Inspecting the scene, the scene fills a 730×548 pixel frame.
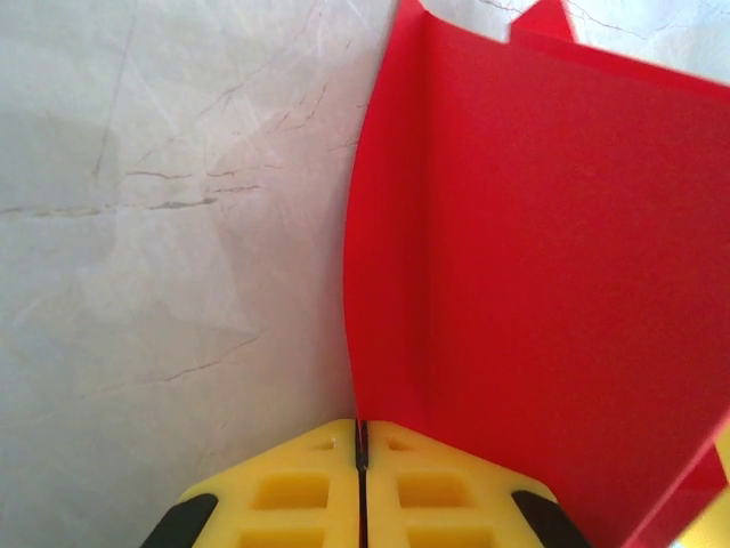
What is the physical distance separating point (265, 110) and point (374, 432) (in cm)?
6.0

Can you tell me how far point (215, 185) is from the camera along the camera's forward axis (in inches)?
2.84

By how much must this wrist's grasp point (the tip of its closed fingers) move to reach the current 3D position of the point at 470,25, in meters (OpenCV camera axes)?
(0.025, -0.093, 0.009)

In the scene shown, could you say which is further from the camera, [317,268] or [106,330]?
[317,268]

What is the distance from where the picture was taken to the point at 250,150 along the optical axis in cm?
7.5

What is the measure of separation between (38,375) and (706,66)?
256mm

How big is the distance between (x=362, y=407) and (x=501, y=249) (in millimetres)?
45

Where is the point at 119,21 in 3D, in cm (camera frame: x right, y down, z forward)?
(-3.3, -3.5, 6.1)

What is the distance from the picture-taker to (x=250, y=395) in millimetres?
81

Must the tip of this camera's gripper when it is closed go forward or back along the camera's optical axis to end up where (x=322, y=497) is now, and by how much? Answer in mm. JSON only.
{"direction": "back", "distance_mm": 23}

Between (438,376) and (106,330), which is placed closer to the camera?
(106,330)

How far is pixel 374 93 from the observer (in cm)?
8.8

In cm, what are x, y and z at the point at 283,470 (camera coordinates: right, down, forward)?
(-1.2, 3.0, 7.0)

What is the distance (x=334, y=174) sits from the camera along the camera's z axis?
3.37 inches

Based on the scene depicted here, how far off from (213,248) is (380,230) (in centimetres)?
3.4

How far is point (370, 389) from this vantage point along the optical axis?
0.316 ft

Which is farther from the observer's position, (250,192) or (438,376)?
(438,376)

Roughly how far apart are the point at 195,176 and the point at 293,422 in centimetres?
5.0

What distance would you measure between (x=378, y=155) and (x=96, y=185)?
5.0 cm

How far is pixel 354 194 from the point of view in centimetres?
8.8

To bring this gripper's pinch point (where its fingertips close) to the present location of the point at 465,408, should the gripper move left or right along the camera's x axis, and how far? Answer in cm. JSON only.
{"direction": "right", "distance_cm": 2.0}

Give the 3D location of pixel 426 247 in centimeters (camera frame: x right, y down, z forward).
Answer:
(1.5, -0.6, 9.9)

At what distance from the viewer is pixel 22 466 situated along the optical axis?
61 mm

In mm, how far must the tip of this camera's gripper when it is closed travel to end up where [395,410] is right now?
11

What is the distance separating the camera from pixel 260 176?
0.077m
